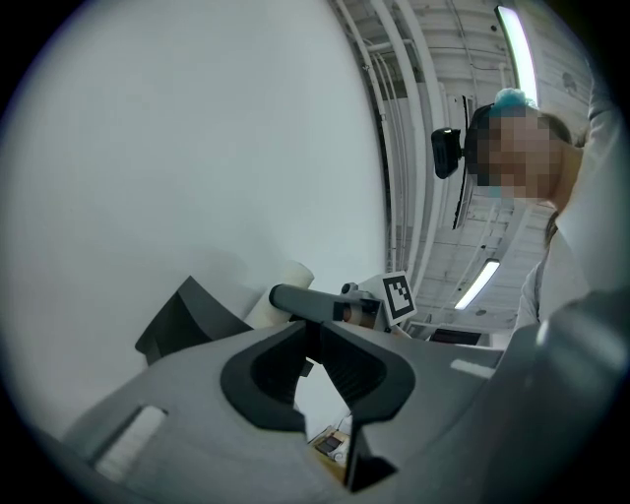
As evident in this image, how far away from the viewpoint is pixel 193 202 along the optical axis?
13.3 cm

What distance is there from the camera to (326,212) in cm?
38.6

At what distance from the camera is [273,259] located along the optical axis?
0.799 ft

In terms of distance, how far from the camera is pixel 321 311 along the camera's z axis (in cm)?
14.3

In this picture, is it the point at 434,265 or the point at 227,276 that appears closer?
the point at 227,276

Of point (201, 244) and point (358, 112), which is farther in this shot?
point (358, 112)

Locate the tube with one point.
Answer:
(292,275)

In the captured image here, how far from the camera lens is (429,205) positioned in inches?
49.62

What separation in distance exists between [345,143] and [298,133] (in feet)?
0.937

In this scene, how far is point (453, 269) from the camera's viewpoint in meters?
1.888

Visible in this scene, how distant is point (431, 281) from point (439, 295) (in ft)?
1.827

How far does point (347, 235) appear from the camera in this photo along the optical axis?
547 millimetres

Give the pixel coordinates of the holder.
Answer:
(181,320)

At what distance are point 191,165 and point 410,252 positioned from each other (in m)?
2.082

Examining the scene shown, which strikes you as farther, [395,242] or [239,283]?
[395,242]

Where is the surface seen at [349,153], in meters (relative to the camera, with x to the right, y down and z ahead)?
(0.132, -0.370, 0.513)

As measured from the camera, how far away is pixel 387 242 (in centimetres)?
178.1

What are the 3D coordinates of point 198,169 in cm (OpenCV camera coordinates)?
(-13.2, -8.8, 13.0)

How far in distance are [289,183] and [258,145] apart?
3.44 inches
